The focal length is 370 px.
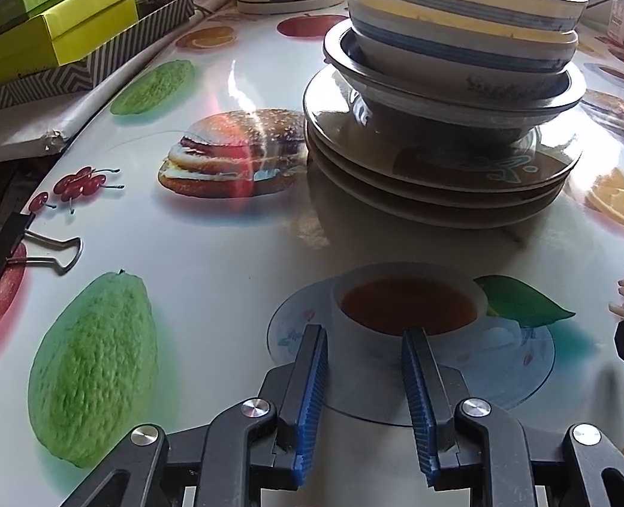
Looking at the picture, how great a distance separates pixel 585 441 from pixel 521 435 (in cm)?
1.5

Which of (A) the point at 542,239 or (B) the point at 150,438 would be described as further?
(A) the point at 542,239

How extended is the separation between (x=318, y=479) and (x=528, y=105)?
6.06 inches

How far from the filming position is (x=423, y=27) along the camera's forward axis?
109 mm

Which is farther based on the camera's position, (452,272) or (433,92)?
(452,272)

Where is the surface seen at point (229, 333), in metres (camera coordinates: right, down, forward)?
(-0.033, 0.031, 0.139)

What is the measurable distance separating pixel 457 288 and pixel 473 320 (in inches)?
0.61

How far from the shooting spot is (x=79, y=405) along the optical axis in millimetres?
122

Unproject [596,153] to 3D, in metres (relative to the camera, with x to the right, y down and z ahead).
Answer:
(0.188, -0.067, 0.186)

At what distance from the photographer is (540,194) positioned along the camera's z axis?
0.439ft

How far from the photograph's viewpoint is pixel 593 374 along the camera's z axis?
0.354 ft

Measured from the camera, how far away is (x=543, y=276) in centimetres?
13.8

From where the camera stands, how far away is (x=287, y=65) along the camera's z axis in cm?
27.2

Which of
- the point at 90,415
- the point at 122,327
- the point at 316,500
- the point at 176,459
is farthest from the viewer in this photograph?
the point at 122,327

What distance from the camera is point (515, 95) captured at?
0.387ft

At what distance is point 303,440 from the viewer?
2.93 inches

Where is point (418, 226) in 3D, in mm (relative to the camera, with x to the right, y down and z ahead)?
(48, -12, 161)

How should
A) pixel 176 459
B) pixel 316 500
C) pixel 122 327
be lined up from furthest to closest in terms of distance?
pixel 122 327 > pixel 316 500 > pixel 176 459

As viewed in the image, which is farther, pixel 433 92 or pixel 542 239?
pixel 542 239

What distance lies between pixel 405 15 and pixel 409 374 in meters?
0.123

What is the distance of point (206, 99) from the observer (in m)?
0.249

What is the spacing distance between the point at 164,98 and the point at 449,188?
236mm

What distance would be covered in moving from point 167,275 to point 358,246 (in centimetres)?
8.6
